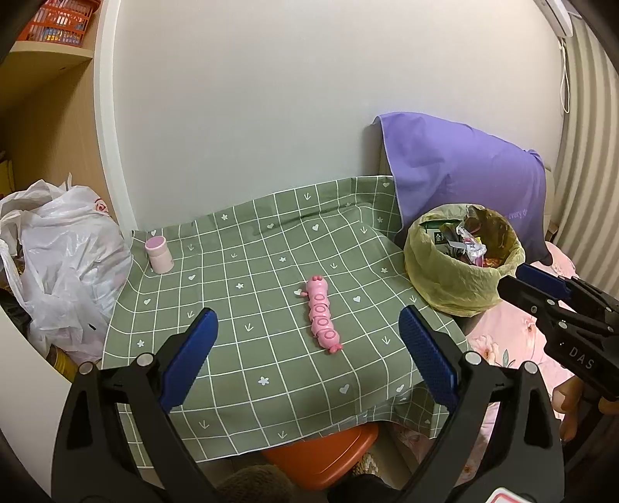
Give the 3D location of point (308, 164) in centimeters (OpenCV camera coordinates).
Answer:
(0.5, -18.7, 52.1)

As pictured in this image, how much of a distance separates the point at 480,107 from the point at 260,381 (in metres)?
0.971

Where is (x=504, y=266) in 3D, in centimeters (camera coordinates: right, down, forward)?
(32.3, 3.1, 28.7)

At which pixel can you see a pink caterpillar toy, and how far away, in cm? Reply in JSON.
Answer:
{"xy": [323, 315], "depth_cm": 35.3}

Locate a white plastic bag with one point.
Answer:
(66, 248)

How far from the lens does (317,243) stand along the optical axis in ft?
1.691

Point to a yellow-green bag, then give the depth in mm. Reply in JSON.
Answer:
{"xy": [453, 279], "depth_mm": 337}

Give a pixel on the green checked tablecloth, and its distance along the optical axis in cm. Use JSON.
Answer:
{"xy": [252, 271], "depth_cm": 46.4}

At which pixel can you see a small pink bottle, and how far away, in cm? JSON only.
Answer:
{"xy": [159, 255], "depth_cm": 42.2}

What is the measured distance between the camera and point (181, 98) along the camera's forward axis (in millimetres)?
352

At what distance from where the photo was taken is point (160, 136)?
378mm

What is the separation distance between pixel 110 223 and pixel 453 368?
479 mm

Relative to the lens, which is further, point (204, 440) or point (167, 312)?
point (167, 312)

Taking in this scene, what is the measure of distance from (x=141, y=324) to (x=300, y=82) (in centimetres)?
55.5

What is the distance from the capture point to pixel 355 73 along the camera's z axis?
42.3cm

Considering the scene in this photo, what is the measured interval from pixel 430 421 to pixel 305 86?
76.9 cm

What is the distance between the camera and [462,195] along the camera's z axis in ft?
1.677

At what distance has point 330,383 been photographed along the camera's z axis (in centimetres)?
28.2

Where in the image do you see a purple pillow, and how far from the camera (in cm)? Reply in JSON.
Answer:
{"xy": [464, 170], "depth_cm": 49.2}

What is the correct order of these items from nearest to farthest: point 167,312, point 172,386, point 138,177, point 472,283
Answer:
1. point 172,386
2. point 472,283
3. point 167,312
4. point 138,177

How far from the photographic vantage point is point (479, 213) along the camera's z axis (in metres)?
0.421

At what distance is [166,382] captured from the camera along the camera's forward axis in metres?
0.060

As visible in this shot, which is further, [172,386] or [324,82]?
[324,82]
